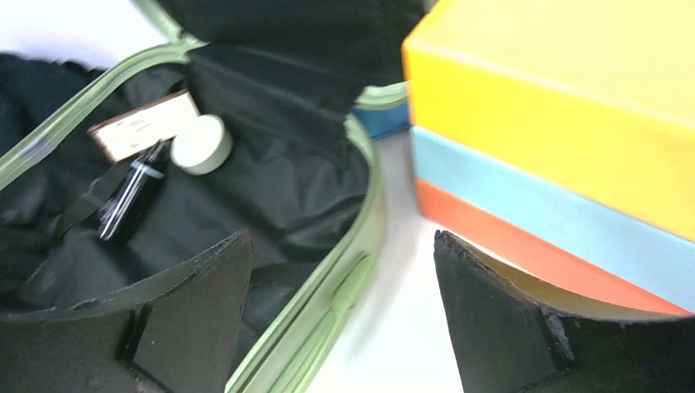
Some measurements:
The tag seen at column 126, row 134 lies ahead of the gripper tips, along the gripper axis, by 27.5 centimeters.
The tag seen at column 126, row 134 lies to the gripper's left.
